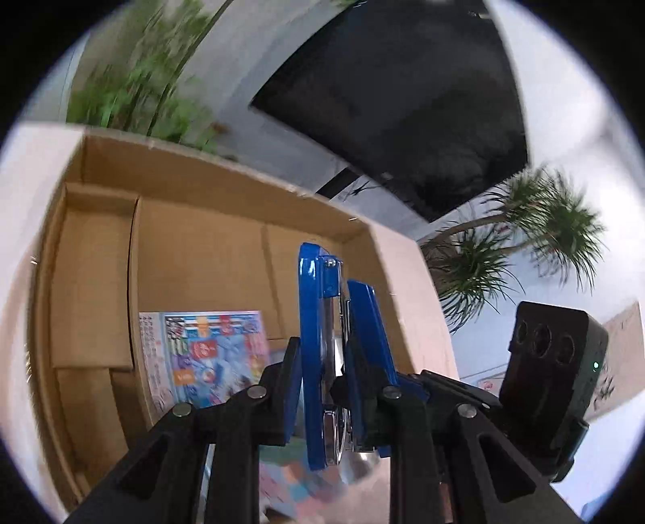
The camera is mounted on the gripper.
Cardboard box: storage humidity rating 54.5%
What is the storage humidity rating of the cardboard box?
The cardboard box has a storage humidity rating of 54.5%.
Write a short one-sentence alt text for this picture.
A black robot gripper reaches over an open cardboard box with a colourful printed item inside, with a dark screen and plants in the background.
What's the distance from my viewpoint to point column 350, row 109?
~22.5in
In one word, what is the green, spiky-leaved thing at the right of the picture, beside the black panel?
Plant
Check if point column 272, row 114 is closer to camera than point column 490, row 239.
Yes
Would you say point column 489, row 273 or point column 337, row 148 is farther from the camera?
Point column 489, row 273
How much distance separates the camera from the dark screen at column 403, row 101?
~21.7in
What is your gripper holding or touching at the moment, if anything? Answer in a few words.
A blue and silver object
